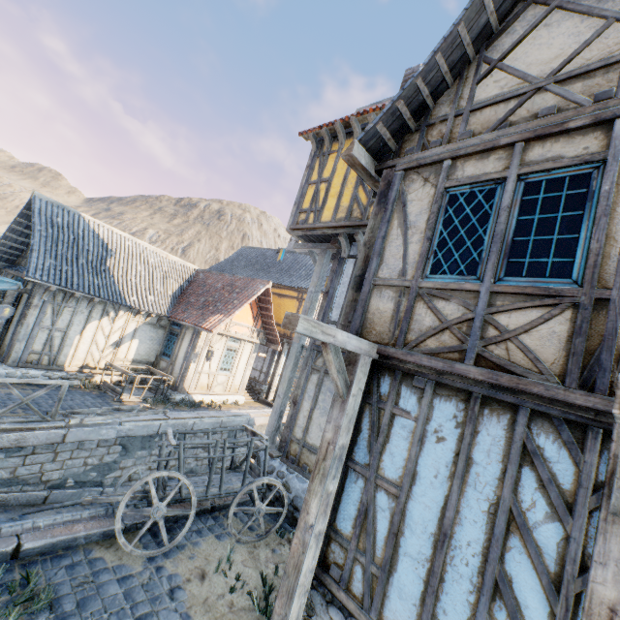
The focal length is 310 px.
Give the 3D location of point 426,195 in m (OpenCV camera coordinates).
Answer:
(1.67, -1.64, 4.44)

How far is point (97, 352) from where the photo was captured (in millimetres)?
12477

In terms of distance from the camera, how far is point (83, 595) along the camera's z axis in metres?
3.95

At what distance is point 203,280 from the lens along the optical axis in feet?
55.1

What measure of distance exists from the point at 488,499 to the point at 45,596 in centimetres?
513

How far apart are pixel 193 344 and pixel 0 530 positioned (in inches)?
372

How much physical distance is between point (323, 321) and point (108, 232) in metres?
11.4

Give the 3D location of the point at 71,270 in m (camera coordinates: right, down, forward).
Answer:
(-8.70, -1.43, 11.30)

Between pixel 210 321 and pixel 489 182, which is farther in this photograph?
pixel 210 321

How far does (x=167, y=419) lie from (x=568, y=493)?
36.0 ft

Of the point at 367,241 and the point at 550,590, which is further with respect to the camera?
the point at 367,241

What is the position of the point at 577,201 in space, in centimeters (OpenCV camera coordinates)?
(272, -110, 315)

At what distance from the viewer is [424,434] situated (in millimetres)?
3693

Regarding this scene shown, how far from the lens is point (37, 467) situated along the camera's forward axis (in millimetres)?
7785

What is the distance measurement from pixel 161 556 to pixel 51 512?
508cm

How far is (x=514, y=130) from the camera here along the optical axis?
3799mm

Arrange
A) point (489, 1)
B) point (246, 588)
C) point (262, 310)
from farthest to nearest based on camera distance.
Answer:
point (262, 310)
point (246, 588)
point (489, 1)

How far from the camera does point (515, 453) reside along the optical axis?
3025 mm

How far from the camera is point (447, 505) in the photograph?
3.33 metres

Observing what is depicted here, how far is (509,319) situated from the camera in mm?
3264

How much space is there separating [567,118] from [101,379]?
14574 mm

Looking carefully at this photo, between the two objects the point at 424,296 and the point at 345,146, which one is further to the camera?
the point at 345,146

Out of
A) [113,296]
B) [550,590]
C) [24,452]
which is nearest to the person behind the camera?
[550,590]
